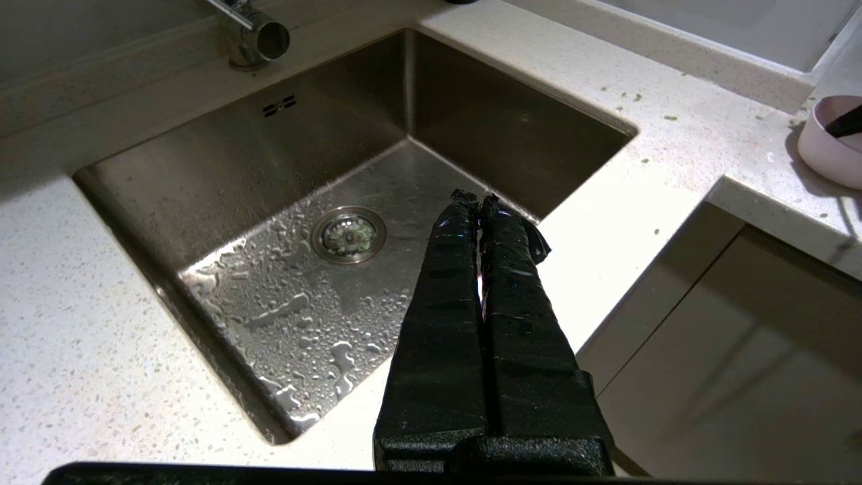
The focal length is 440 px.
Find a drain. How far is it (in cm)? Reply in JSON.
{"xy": [348, 234], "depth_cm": 67.6}
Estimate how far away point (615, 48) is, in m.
0.632
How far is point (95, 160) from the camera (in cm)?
46.3
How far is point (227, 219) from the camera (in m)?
0.622
